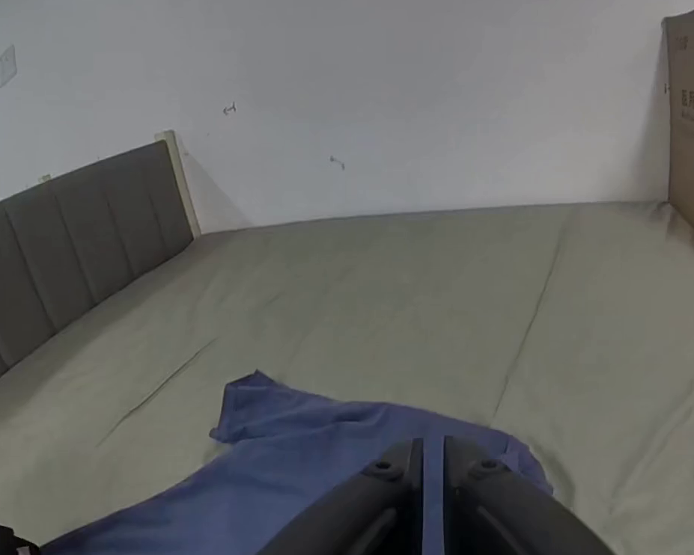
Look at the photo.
1. Give me the range from the camera to the point at (x=351, y=100). Measure in centimeters. Just the number.
112.7
2. Estimate how far from the lens the point at (x=468, y=495) is. Measure in centimeters. Just the number.
7.9
3. In this picture, how far from the camera is the point at (x=252, y=143), in centimeters? Just the number.
129.3
4. Guess how far the point at (x=173, y=81) is from the lens. Measure in centimeters. Just the number.
129.4
5. If you measured from the camera, would the point at (x=162, y=238) or the point at (x=438, y=16) be closer?
point at (x=438, y=16)
6. So how far away from us is the point at (x=637, y=169) in this picture, in centimeters? Just the number.
91.9
